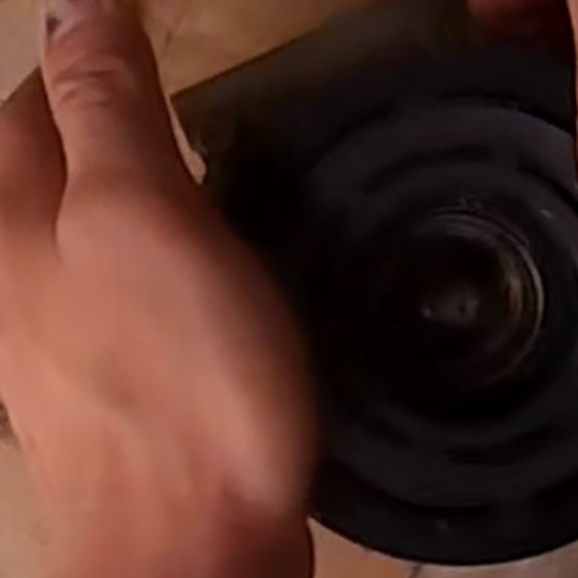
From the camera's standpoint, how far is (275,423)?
9.02 inches

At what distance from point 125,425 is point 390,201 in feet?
0.229

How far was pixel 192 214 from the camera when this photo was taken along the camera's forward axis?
23.2 centimetres

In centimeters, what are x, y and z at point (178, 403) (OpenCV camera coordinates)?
(-2.0, 2.1, 22.3)

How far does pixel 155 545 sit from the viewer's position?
21.6 cm

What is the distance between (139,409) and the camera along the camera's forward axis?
0.734 feet

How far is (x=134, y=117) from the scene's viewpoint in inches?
9.39

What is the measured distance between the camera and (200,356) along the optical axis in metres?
0.223

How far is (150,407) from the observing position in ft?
0.733

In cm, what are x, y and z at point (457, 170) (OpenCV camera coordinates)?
(3.4, -2.4, 25.0)

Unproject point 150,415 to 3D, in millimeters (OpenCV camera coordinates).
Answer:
(-25, 23, 223)

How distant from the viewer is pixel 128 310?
0.222 m

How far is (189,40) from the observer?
437 millimetres
